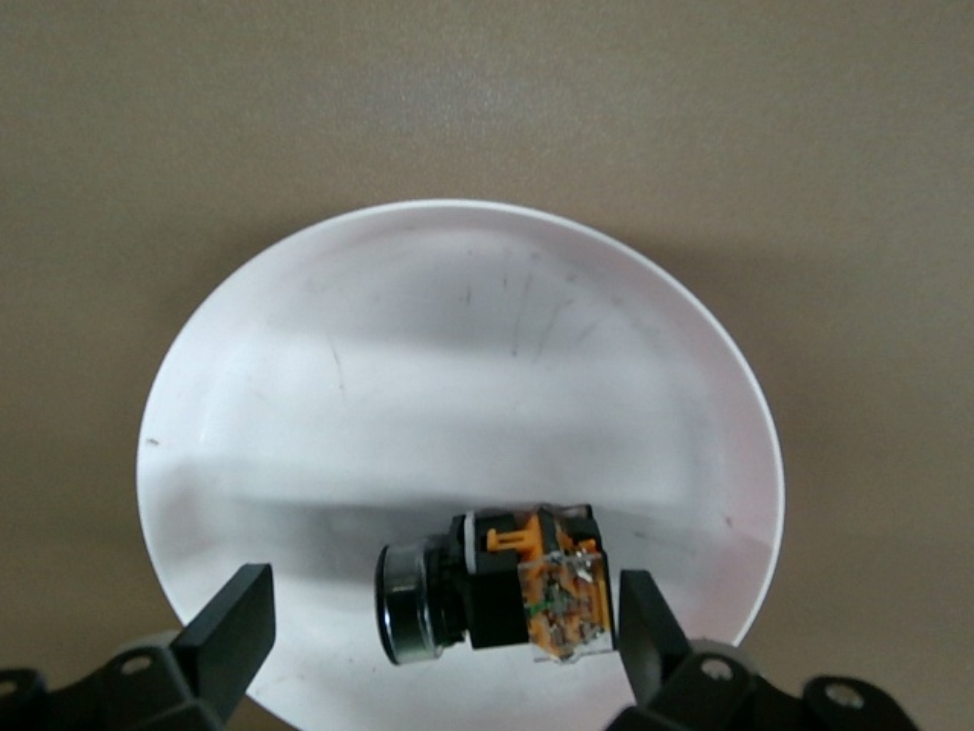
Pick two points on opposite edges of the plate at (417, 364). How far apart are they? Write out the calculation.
Physical size ≈ 17.9 cm
Edge pixels: (137, 466), (781, 466)
Size in pixels = 781 - 137 = 644 px
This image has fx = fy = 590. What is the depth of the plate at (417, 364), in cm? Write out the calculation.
Distance = focal length * physical size / size in pixels = 590 * 17.9 / 644 = 16.4 cm
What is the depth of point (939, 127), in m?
0.148
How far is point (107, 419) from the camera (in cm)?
18.2
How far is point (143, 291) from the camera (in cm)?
16.9
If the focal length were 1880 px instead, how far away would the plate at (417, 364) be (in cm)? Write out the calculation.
Distance = focal length * physical size / size in pixels = 1880 * 17.9 / 644 = 52.3 cm
